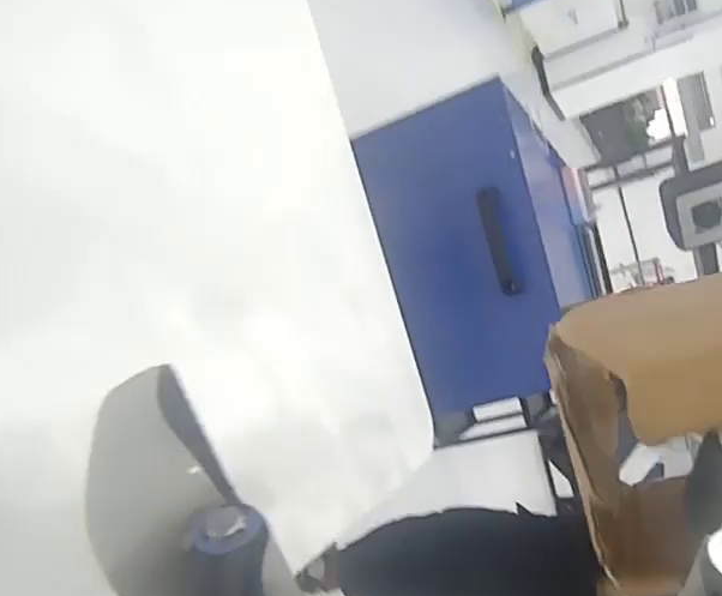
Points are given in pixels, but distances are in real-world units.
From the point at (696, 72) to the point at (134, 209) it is 261.9 inches.
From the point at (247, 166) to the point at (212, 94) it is 2.2 inches.
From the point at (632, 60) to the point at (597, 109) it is 30.9 inches.
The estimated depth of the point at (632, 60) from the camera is 223.1 inches.
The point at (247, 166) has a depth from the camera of 19.8 inches.
